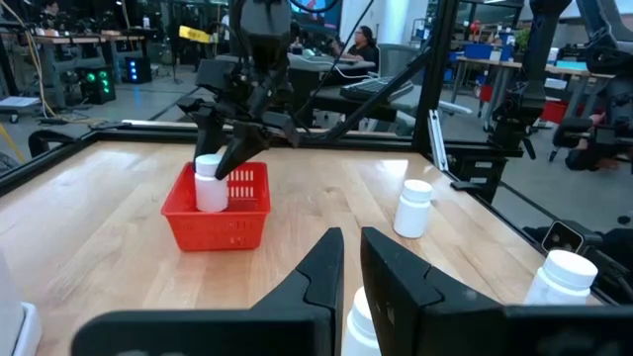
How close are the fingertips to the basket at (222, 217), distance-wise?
Straight-line range from the fingertips to the basket at (222, 217): 10.2in.
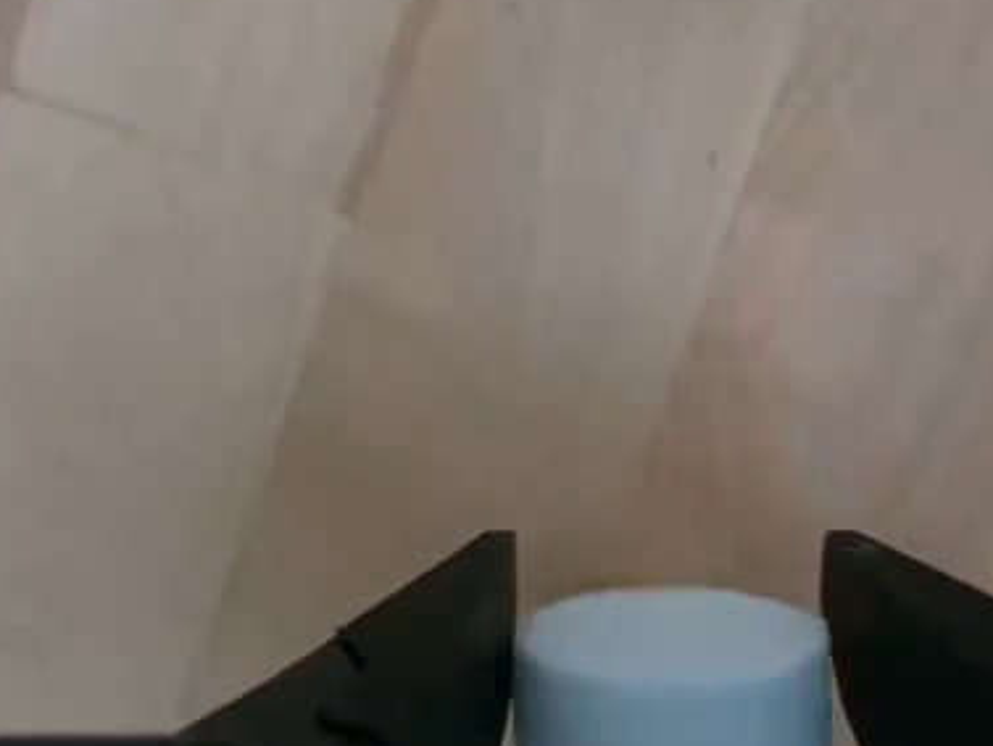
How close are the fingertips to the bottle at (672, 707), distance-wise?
Straight-line range from the fingertips to the bottle at (672, 707): 1.2in.
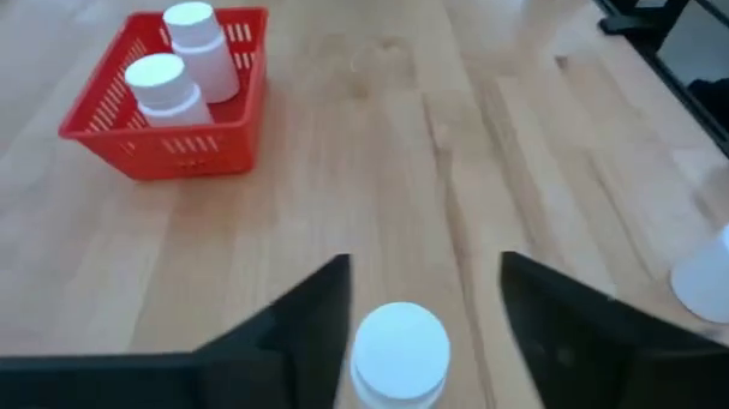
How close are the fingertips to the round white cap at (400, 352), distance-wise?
Straight-line range from the fingertips to the round white cap at (400, 352): 2.0in.
